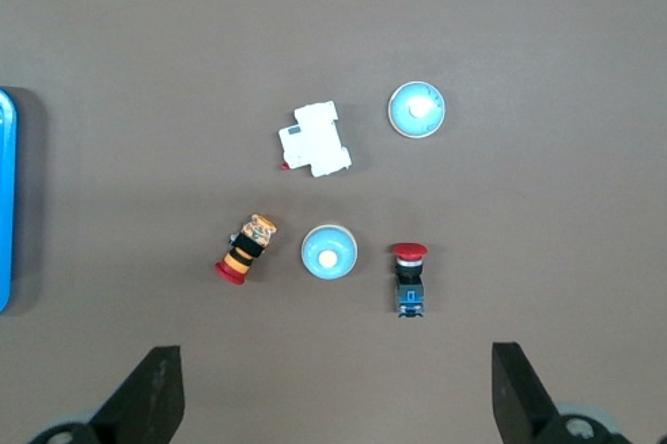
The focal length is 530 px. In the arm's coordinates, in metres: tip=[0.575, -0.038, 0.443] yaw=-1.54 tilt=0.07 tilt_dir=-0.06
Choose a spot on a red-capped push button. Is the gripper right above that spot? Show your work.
Red-capped push button: at (412, 251)
Going straight down, the gripper lands at: (356, 196)
Error right in the image ≈ 0.062 m
Error up in the image ≈ -0.061 m
Image right, in the arm's axes = (cos(yaw), sin(yaw)) = (cos(-1.54), sin(-1.54)) = (0.031, -1.000)
Image up, in the arm's axes = (-sin(yaw), cos(yaw)) = (1.000, 0.031)
Move = error right × image right + error up × image up = 0.062 × (0.031, -1.000) + (-0.061) × (1.000, 0.031) = (-0.059, -0.064) m
Target = tip + move = (0.575, -0.038) + (-0.059, -0.064) = (0.516, -0.102) m
Length of the move = √((-0.059)² + (-0.064)²) = 0.087 m
Lined up (within 0.02 m)? 0.087 ≥ 0.02, so no
